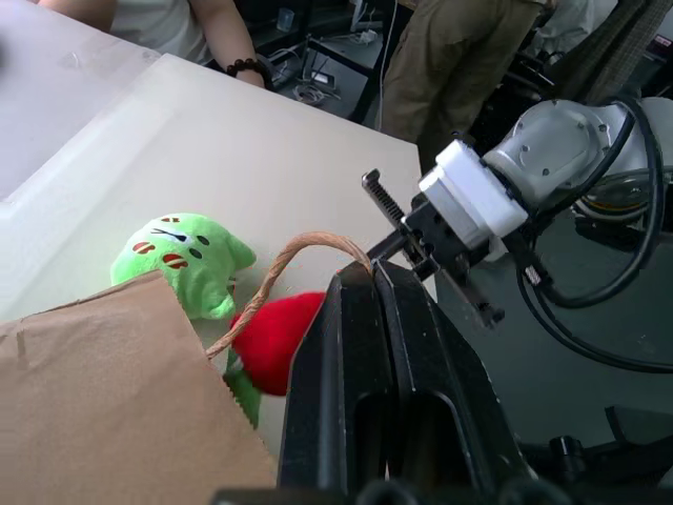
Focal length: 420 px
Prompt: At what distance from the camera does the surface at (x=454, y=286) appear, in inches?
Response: I'd estimate 9.0 in.

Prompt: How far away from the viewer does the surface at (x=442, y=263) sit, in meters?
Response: Roughly 0.218 m from the viewpoint.

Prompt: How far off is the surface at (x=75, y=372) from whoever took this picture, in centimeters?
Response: About 11.5 cm.

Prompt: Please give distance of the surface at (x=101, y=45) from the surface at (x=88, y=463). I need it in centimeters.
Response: Around 53.2 cm, point to point.

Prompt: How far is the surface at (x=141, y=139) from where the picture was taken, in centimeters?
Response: Approximately 39.6 cm.

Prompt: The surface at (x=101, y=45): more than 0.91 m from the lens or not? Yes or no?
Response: No.

